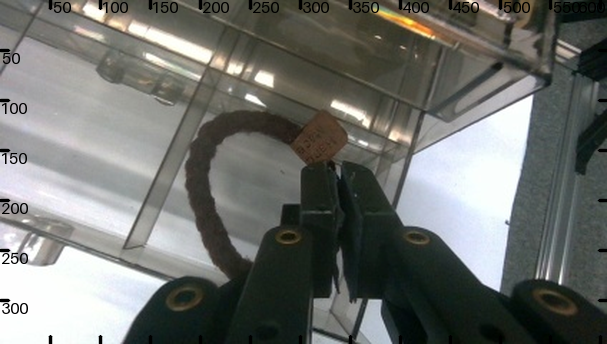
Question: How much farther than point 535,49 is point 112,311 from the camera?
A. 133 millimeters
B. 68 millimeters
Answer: B. 68 millimeters

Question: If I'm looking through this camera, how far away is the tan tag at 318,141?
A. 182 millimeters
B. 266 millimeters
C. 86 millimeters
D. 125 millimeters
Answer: D. 125 millimeters

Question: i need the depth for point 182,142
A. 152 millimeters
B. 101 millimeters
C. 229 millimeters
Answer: A. 152 millimeters

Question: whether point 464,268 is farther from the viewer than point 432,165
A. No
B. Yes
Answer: A. No

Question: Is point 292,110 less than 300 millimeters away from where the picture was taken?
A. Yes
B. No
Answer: A. Yes

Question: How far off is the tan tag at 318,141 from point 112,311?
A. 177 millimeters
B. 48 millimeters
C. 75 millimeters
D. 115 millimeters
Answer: D. 115 millimeters

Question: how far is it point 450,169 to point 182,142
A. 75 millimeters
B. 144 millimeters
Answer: B. 144 millimeters

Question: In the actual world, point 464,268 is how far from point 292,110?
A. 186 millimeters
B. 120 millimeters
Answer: B. 120 millimeters

